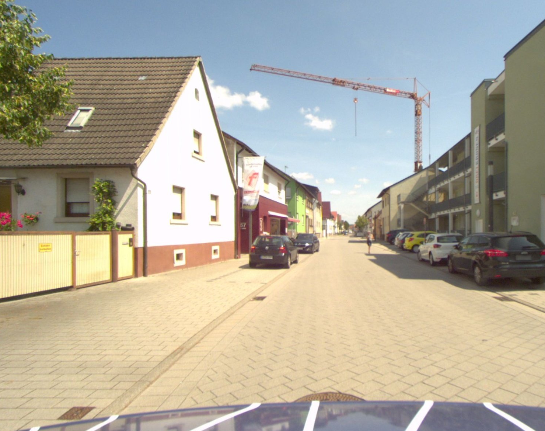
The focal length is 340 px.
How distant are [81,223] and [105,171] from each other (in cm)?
188

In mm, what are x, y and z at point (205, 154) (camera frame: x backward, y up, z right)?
(-15774, 2686, -2850)

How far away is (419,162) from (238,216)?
46.9 metres

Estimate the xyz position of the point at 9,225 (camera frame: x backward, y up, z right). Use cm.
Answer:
(-1099, -33, -756)

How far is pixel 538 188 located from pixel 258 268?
40.5 ft

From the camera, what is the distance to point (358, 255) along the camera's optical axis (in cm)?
2198

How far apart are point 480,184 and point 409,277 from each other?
453 inches

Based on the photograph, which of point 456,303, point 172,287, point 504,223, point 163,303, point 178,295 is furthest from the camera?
point 504,223

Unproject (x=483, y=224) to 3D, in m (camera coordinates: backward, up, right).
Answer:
(-18.60, -0.55, 12.74)

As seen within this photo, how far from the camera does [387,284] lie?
9.99 meters

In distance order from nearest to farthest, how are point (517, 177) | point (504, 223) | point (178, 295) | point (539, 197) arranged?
1. point (178, 295)
2. point (539, 197)
3. point (517, 177)
4. point (504, 223)

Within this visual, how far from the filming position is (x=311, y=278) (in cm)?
1168

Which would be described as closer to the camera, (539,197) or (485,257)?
(485,257)

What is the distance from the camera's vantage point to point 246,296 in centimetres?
886

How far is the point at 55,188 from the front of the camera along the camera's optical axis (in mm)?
11608

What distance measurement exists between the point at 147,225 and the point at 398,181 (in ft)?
122

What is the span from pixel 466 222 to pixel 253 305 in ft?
81.9

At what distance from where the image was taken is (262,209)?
77.0 ft

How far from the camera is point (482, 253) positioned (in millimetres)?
8454

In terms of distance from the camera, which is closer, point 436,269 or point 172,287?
point 172,287

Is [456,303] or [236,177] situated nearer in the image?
[456,303]

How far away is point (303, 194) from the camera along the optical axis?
46090 mm

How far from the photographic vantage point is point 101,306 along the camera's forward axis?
26.0 ft
